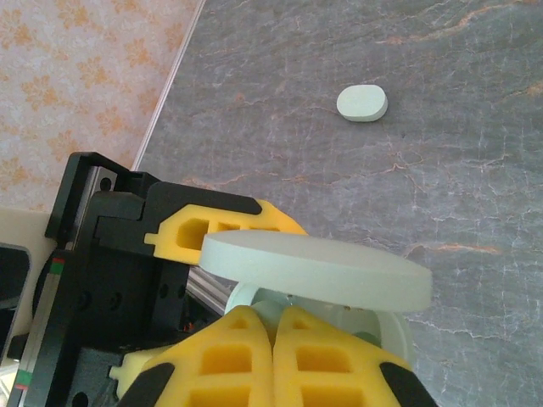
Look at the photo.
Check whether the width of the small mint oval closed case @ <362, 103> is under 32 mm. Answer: Nope
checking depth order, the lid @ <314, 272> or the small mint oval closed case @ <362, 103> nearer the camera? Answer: The lid
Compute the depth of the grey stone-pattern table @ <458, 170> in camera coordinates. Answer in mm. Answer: About 353 mm
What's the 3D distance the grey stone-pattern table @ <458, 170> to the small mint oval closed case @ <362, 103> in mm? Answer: About 130 mm
